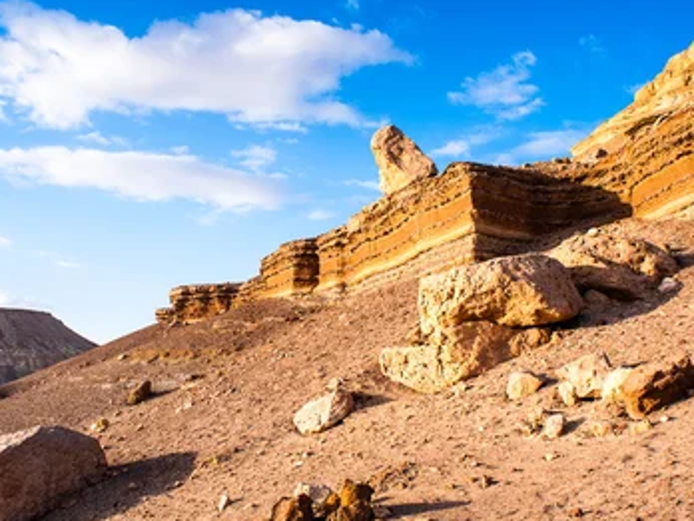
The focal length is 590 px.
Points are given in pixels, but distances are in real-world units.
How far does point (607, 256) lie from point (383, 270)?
1259 cm

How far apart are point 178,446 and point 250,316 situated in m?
16.4

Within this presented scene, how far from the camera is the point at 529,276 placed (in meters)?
10.7

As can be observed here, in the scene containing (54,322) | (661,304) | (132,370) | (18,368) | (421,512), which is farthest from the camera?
(54,322)

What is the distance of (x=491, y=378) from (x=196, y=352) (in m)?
17.5

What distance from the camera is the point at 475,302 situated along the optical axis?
10.7m

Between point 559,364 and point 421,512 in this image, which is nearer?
point 421,512

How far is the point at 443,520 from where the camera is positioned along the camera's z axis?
5878 millimetres

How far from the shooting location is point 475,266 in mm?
10931

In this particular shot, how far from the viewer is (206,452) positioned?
1150 cm

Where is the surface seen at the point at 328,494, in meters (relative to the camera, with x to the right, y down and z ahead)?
(-0.24, 2.74, 6.81)

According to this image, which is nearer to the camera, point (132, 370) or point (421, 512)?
point (421, 512)

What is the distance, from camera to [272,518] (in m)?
6.50

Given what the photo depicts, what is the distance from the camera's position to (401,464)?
25.9 ft

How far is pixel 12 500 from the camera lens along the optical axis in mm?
9364

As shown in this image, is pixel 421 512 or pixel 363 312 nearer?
pixel 421 512

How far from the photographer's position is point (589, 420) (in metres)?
7.38

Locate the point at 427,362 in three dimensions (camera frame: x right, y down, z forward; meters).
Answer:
(1.46, 1.90, 10.98)

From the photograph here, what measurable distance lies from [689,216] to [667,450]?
11.5 metres

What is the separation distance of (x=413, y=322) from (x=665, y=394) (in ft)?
30.7

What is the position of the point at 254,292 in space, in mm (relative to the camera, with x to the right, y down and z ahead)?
(-5787, 2007, 35831)

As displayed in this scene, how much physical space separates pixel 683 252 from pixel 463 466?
28.0 feet

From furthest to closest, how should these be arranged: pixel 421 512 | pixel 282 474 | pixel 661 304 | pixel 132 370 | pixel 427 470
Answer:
pixel 132 370 → pixel 661 304 → pixel 282 474 → pixel 427 470 → pixel 421 512
